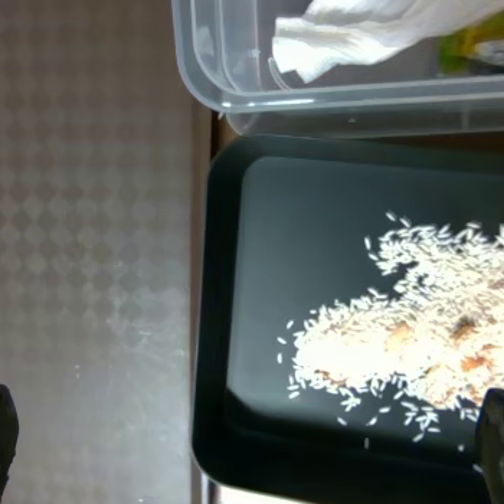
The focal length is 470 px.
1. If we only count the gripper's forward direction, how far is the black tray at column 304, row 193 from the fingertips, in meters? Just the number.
0.172
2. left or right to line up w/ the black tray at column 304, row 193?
right
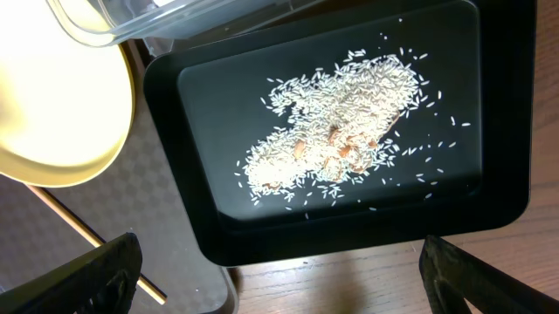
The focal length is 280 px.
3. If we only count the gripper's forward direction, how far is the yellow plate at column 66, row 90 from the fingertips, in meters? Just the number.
0.184
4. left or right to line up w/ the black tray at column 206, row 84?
left
